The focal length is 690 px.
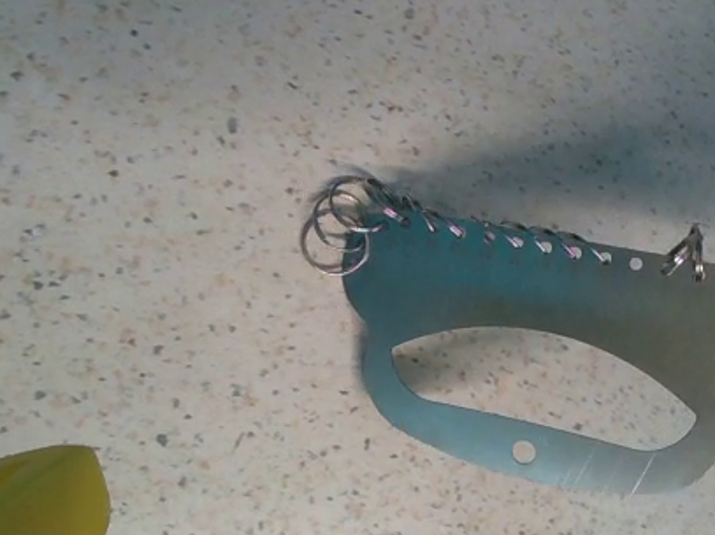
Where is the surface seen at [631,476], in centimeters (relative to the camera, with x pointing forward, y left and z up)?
(22.2, -9.1, -6.9)

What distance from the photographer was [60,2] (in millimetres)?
214

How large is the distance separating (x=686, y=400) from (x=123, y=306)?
0.182 m

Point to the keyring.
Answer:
(570, 295)

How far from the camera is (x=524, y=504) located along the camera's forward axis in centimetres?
29.0

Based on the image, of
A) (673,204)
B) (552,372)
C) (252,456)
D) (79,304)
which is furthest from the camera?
(673,204)

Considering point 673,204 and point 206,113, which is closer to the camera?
point 206,113

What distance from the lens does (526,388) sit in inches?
11.40

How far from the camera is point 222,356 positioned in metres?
0.236

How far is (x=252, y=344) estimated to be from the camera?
24.1 centimetres

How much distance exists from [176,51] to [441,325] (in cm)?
13.1

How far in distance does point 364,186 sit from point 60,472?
180 millimetres

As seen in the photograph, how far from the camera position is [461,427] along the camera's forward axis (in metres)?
0.251

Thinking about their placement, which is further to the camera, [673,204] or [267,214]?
[673,204]

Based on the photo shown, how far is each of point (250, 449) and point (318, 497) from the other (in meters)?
0.032

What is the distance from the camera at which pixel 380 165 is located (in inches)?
10.20

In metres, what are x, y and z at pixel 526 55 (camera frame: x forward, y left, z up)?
(0.287, -0.073, 0.092)

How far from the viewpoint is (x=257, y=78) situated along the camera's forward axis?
23.9 centimetres
